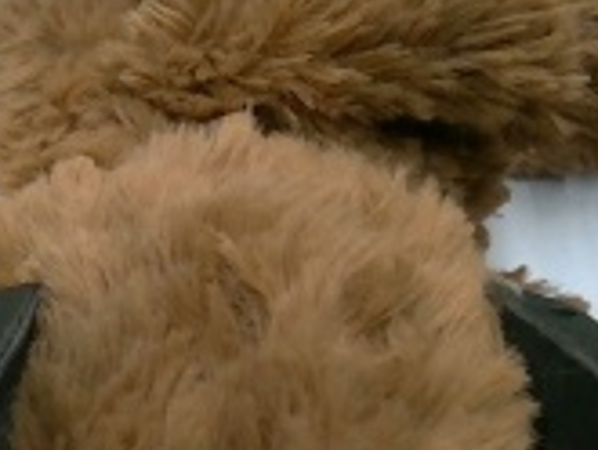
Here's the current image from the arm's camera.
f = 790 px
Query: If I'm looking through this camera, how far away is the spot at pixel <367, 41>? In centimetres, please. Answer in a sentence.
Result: The range from the camera to the spot at pixel <367, 41> is 16.8 centimetres.
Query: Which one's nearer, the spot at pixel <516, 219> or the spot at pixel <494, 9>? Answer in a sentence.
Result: Between the spot at pixel <516, 219> and the spot at pixel <494, 9>, the one that comes first in depth is the spot at pixel <494, 9>.
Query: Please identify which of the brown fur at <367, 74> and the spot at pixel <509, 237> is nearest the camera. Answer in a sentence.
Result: Of the brown fur at <367, 74> and the spot at pixel <509, 237>, the one in front from the camera's view is the brown fur at <367, 74>.
